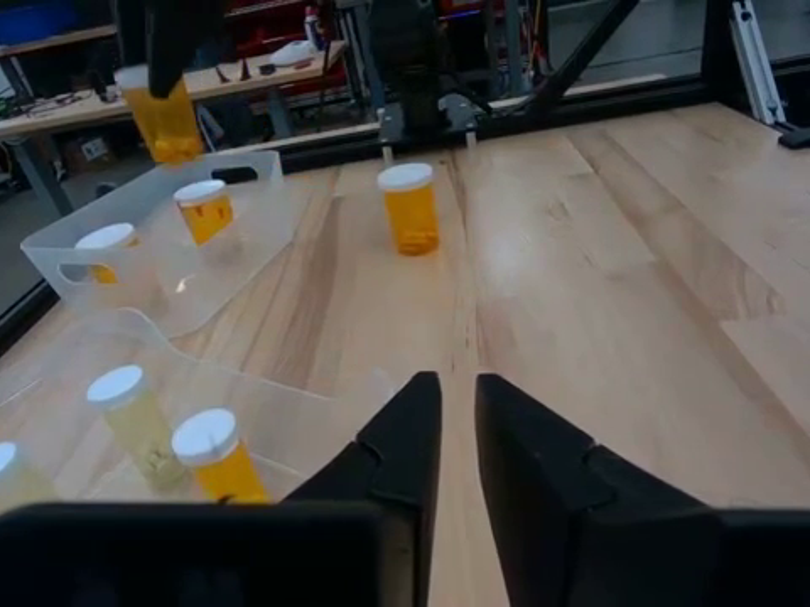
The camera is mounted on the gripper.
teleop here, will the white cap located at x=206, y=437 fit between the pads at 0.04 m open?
Yes.
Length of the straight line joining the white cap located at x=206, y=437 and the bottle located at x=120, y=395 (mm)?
69 mm.
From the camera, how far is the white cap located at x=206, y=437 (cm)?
22.0 cm.
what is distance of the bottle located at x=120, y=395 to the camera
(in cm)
25.9 cm.
